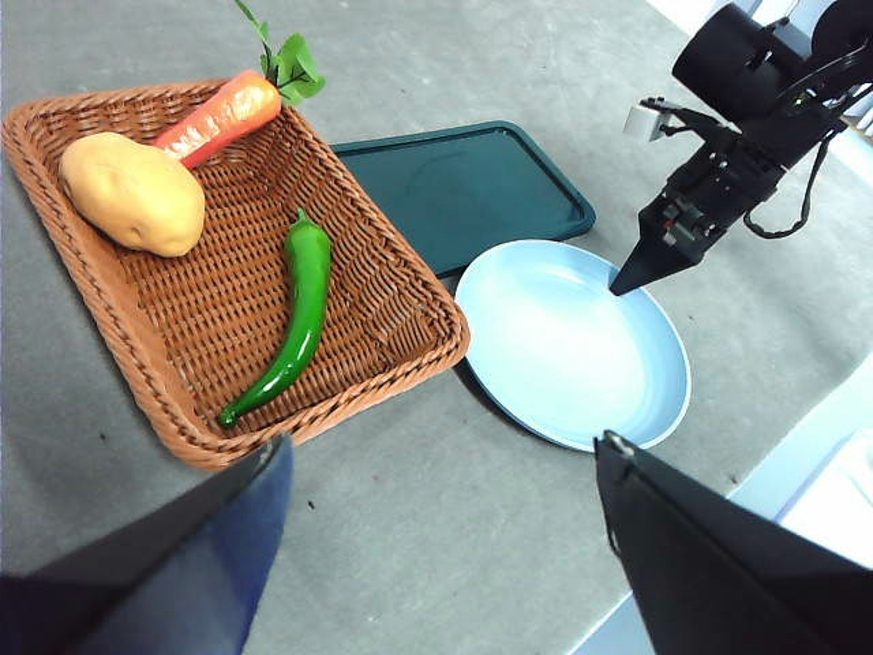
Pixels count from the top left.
the pepper at (293,321) left-right offset - Left 10.0 centimetres
jaw tip to the wicker basket at (397,292) distance - 31.3 centimetres
estimated depth of the pepper at (293,321) - 40.0 centimetres
